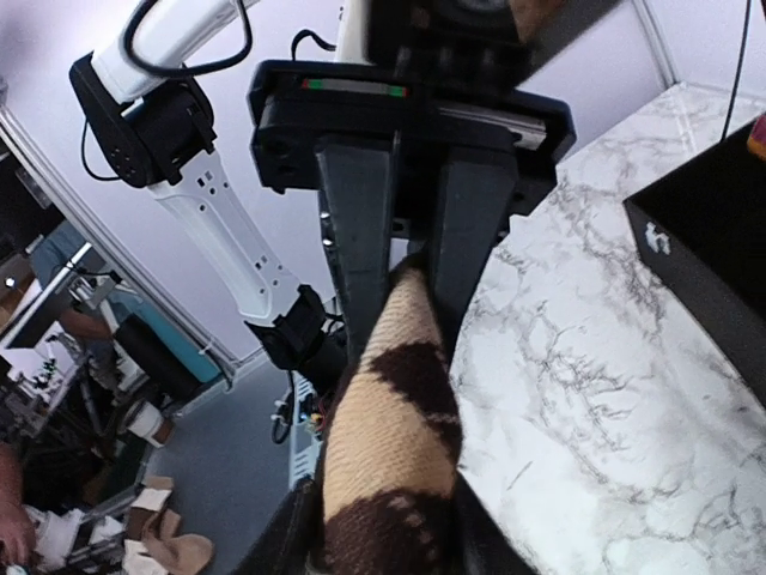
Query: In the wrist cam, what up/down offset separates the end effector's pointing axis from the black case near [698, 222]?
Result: 0.008 metres up
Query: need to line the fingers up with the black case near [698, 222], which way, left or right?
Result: right
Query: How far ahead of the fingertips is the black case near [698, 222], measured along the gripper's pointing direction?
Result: 0.236 metres
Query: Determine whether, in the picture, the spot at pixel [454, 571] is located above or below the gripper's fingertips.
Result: below
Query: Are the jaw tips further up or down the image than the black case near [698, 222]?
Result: down
